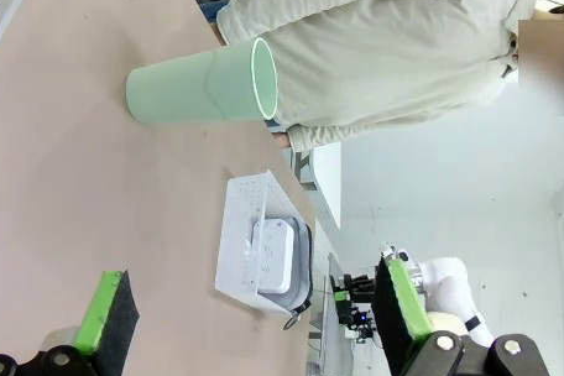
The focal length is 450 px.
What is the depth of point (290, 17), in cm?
82.7
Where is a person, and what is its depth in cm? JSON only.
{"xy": [381, 35], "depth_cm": 82.6}
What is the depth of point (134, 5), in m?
0.527
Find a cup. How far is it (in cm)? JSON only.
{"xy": [202, 89], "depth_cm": 45.7}
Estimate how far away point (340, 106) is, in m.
0.952
